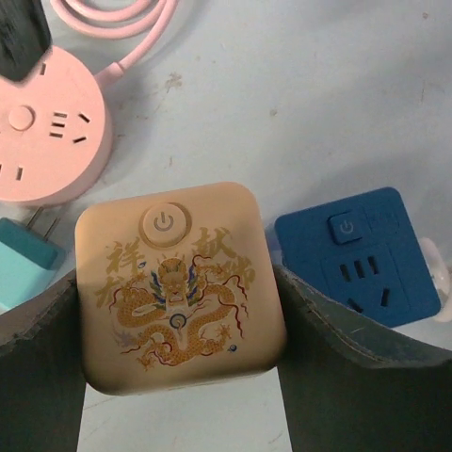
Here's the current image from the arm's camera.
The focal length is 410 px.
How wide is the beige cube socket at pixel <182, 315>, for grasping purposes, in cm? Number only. 5.4
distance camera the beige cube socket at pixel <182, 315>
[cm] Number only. 10.9
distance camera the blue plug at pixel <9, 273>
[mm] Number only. 232
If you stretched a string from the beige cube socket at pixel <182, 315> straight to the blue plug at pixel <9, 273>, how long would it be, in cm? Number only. 15.8
